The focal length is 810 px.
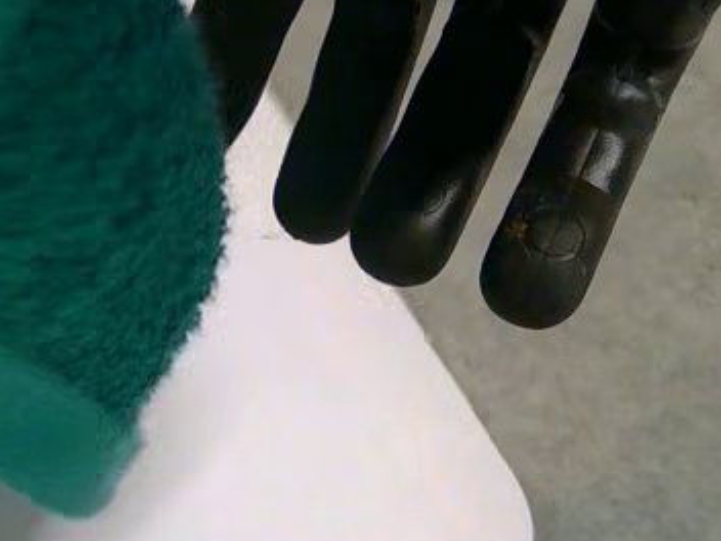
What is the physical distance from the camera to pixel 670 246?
2.180 ft

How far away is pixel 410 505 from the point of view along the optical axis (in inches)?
22.24

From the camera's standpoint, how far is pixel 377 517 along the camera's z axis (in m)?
0.52

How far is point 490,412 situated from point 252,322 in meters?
0.31

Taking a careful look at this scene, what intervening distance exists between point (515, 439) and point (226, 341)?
1.189 feet

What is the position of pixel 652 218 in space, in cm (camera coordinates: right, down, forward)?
(22.9, -4.1, 66.3)

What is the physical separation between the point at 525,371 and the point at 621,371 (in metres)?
0.08

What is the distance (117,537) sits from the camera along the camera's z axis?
0.34 m

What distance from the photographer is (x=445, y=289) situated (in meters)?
0.73

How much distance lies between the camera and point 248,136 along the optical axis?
66.2 centimetres

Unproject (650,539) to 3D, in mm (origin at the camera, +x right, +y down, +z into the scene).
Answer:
(257, 241, 733)

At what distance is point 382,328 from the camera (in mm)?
682

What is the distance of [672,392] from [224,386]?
41.2 cm

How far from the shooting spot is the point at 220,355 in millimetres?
471

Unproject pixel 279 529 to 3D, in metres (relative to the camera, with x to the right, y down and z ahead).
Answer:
(-0.044, 0.141, 0.431)

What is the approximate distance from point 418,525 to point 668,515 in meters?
0.28

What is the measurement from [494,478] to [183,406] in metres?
0.38

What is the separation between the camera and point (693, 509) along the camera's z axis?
0.71 meters
